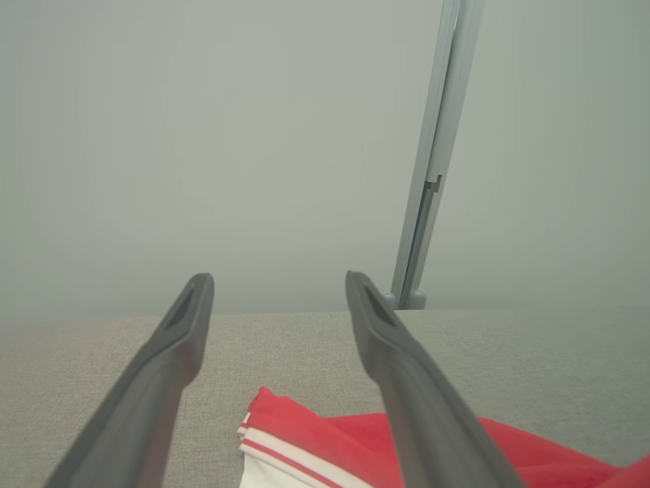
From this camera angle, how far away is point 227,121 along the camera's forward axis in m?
0.56

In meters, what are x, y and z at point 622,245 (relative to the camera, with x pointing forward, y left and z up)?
(0.848, -0.709, -0.003)

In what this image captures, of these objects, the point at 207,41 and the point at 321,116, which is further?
the point at 321,116

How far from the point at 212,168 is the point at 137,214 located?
0.540 ft

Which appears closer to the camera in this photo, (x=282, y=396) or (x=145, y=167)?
(x=282, y=396)

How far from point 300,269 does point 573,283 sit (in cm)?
68.3

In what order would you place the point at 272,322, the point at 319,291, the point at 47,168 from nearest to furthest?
the point at 272,322 → the point at 47,168 → the point at 319,291

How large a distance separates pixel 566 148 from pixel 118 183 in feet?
2.89

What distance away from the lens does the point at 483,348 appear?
38.5 cm

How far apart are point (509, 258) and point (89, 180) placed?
88.7 centimetres

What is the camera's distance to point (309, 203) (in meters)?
0.65

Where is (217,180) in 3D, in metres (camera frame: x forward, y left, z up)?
(0.592, 0.198, 0.117)

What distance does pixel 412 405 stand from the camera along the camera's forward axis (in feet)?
0.22

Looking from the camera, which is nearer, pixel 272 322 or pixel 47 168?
pixel 272 322

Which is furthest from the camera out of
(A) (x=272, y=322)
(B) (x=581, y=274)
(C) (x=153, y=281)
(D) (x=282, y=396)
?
(B) (x=581, y=274)

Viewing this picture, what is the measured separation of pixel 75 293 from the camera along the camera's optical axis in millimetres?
591

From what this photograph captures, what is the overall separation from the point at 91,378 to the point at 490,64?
778 mm

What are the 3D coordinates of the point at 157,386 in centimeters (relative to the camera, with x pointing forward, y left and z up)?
(6.3, 3.5, -3.0)

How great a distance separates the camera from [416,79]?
2.033ft

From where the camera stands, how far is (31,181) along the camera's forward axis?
1.670ft

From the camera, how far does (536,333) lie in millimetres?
432

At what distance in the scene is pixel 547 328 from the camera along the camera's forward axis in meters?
0.45

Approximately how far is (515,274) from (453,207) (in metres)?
0.25
